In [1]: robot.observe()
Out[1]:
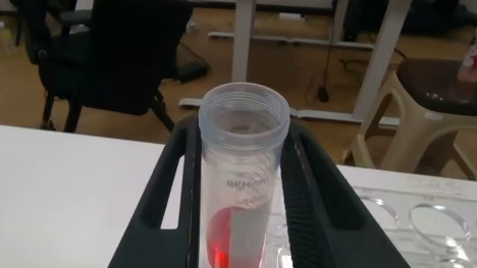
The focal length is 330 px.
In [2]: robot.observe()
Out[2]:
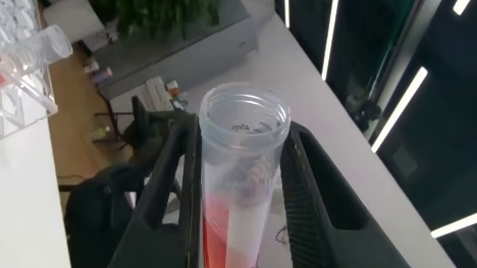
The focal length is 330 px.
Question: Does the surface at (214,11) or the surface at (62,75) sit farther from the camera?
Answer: The surface at (214,11) is further away.

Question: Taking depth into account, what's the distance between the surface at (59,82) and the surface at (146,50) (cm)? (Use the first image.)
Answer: My estimate is 28.0 cm.

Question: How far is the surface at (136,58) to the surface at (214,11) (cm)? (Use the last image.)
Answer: Somewhere around 88.1 cm.

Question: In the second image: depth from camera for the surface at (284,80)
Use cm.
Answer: Looks like 386.0 cm.

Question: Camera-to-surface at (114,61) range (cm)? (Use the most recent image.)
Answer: I'd say 326.1 cm.

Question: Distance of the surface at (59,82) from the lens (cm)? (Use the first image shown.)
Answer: It's 90.7 cm away.

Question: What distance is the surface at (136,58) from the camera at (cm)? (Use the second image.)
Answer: It's about 323.6 cm away.

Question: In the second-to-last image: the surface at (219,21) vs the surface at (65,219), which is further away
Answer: The surface at (219,21) is the more distant one.

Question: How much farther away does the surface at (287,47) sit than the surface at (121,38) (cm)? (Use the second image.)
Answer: It's 97.8 cm farther away.

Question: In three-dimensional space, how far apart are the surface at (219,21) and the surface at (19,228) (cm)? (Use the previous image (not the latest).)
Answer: That's roughly 264.2 cm.

